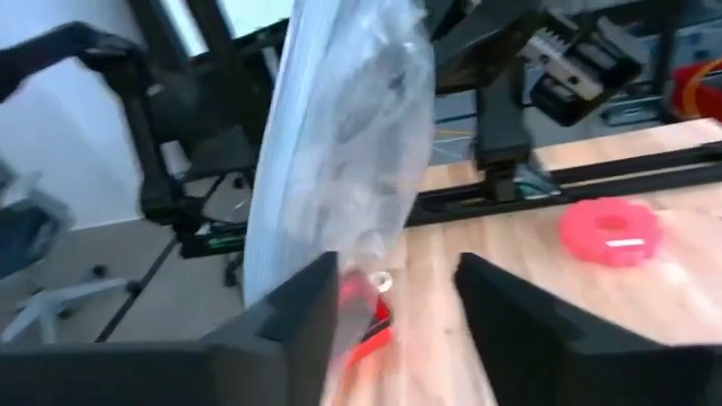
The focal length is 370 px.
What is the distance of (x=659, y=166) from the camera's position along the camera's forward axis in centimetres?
60.6

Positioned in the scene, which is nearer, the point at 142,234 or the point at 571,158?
the point at 571,158

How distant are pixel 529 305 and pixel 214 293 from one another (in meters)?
1.935

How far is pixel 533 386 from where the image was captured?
0.223 ft

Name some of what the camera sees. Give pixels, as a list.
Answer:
- bag [337, 169]
- pink-red ring [610, 230]

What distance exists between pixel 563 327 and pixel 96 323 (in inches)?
91.26

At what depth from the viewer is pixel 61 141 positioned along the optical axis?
2.350m

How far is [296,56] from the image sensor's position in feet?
0.354

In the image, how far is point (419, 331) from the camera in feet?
1.581

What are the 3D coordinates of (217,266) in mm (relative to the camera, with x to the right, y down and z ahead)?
(-815, 330, 1966)

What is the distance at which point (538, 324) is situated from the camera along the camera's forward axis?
0.214 ft

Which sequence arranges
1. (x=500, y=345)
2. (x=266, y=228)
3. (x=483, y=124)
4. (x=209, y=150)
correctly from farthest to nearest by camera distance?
(x=209, y=150)
(x=483, y=124)
(x=266, y=228)
(x=500, y=345)

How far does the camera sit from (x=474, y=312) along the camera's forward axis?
9.3 cm

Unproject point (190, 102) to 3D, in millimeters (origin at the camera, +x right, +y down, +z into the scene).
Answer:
(-869, -506, 1772)

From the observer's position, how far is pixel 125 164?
2533 mm

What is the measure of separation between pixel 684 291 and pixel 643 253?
6.0 cm

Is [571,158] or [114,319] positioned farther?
[114,319]

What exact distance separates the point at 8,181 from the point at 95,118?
882mm
